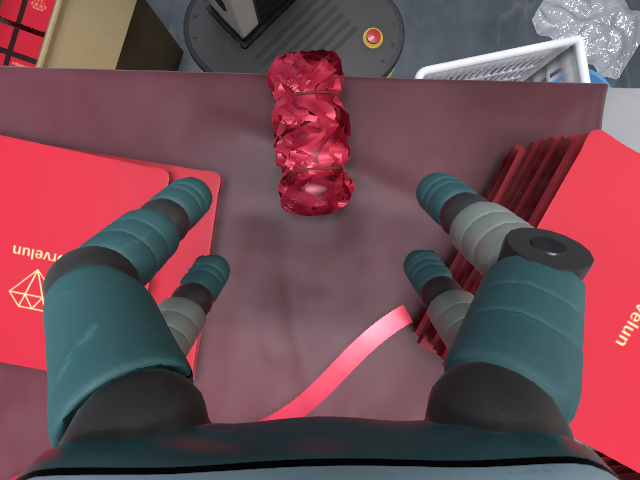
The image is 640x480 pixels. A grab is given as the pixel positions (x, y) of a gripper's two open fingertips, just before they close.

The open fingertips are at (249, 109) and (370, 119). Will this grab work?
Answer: Yes

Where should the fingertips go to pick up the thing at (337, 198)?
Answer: [[260, 145], [365, 136]]

